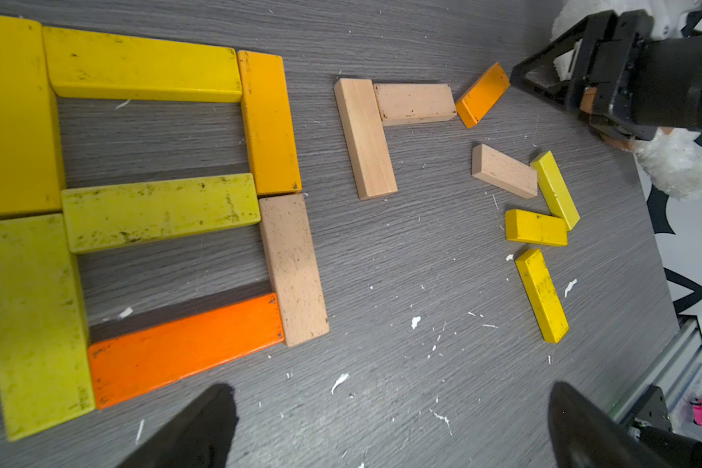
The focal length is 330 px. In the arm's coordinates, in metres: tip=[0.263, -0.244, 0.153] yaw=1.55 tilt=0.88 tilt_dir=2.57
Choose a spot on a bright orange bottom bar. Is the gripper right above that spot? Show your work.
Bright orange bottom bar: at (137, 363)
Where the gripper would land: (267, 351)
Offset right in the image ≈ -0.067 m
Offset up in the image ≈ 0.000 m
Image right, in the arm's axes = (cos(yaw), sin(yaw)) = (cos(1.55), sin(1.55)) = (0.021, 1.000)
Image up, in the arm's axes = (-sin(yaw), cos(yaw)) = (-1.000, 0.021)
Move = offset right * image right + offset up * image up = -0.067 * (0.021, 1.000) + 0.000 * (-1.000, 0.021) = (-0.001, -0.067) m
New position = tip + move = (0.263, -0.244) + (-0.001, -0.067) = (0.262, -0.311) m
Length of the move = sqrt((-0.001)^2 + (-0.067)^2) = 0.067 m
Lined up (within 0.02 m)? 0.067 >= 0.02, so no
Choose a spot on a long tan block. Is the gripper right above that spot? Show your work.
Long tan block: at (288, 250)
Where the gripper would land: (267, 351)
Offset right in the image ≈ 0.004 m
Offset up in the image ≈ 0.059 m
Image right, in the arm's axes = (cos(yaw), sin(yaw)) = (cos(1.55), sin(1.55)) = (0.021, 1.000)
Image up, in the arm's axes = (-sin(yaw), cos(yaw)) = (-1.000, 0.021)
Move = offset right * image right + offset up * image up = 0.004 * (0.021, 1.000) + 0.059 * (-1.000, 0.021) = (-0.059, 0.005) m
New position = tip + move = (0.263, -0.244) + (-0.059, 0.005) = (0.204, -0.239) m
Length of the move = sqrt((-0.059)^2 + 0.005^2) = 0.059 m
Lined up (within 0.02 m)? 0.059 >= 0.02, so no
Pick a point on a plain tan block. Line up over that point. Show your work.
Plain tan block: at (360, 114)
Where the gripper would land: (267, 351)
Offset right in the image ≈ 0.052 m
Offset up in the image ≈ 0.163 m
Image right, in the arm's axes = (cos(yaw), sin(yaw)) = (cos(1.55), sin(1.55)) = (0.021, 1.000)
Image up, in the arm's axes = (-sin(yaw), cos(yaw)) = (-1.000, 0.021)
Move = offset right * image right + offset up * image up = 0.052 * (0.021, 1.000) + 0.163 * (-1.000, 0.021) = (-0.162, 0.055) m
New position = tip + move = (0.263, -0.244) + (-0.162, 0.055) = (0.101, -0.189) m
Length of the move = sqrt((-0.162)^2 + 0.055^2) = 0.171 m
Lined up already (within 0.02 m)? 0.171 >= 0.02, so no
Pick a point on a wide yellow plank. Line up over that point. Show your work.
Wide yellow plank: at (33, 296)
Where the gripper would land: (267, 351)
Offset right in the image ≈ -0.110 m
Offset up in the image ≈ 0.030 m
Image right, in the arm's axes = (cos(yaw), sin(yaw)) = (cos(1.55), sin(1.55)) = (0.021, 1.000)
Image up, in the arm's axes = (-sin(yaw), cos(yaw)) = (-1.000, 0.021)
Move = offset right * image right + offset up * image up = -0.110 * (0.021, 1.000) + 0.030 * (-1.000, 0.021) = (-0.032, -0.109) m
New position = tip + move = (0.263, -0.244) + (-0.032, -0.109) = (0.231, -0.353) m
Length of the move = sqrt((-0.032)^2 + (-0.109)^2) = 0.114 m
Lined up already (within 0.02 m)? 0.114 >= 0.02, so no
